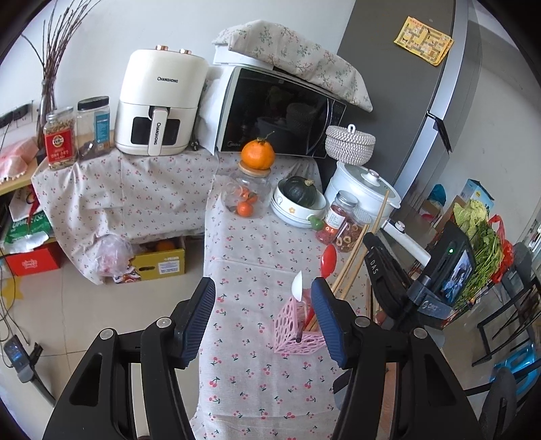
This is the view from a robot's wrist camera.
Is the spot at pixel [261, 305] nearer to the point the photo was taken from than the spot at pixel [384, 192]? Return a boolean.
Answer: true
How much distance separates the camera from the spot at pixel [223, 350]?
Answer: Maybe 28.4 cm.
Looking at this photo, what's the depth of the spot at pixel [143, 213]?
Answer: 52.2 cm or so.
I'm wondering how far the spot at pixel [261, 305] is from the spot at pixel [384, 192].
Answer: My estimate is 47.9 cm.
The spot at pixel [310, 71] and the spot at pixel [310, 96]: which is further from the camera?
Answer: The spot at pixel [310, 96] is the more distant one.
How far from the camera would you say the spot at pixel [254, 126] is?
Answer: Close to 53.8 cm.
